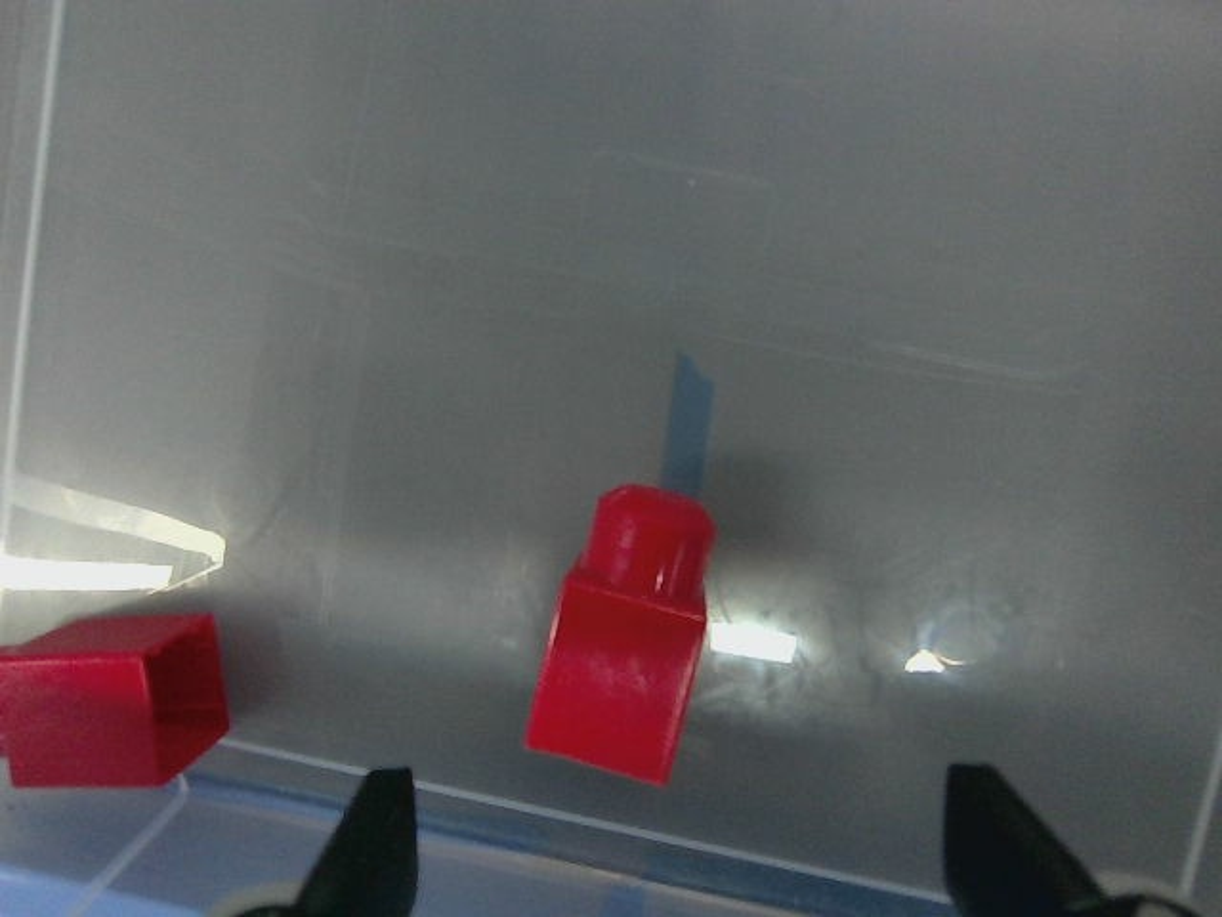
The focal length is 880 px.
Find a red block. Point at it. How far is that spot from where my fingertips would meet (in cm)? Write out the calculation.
Where the fingertips would meet: at (684, 779), depth ≈ 16.0 cm
Red block: at (613, 692), depth ≈ 18.3 cm
Ahead = object depth - fingertip depth = 18.3 - 16.0 = 2.3 cm
Right of the fingertips ≈ -1.3 cm
Down from the fingertips ≈ -1.0 cm
Straight-line distance = sqrt(ahead^2 + right^2 + down^2) = sqrt(2.3^2 + (-1.3)^2 + (-1.0)^2) = 2.8 cm
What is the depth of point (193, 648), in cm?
21.4
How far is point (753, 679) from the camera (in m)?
0.22
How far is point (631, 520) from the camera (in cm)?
18.6
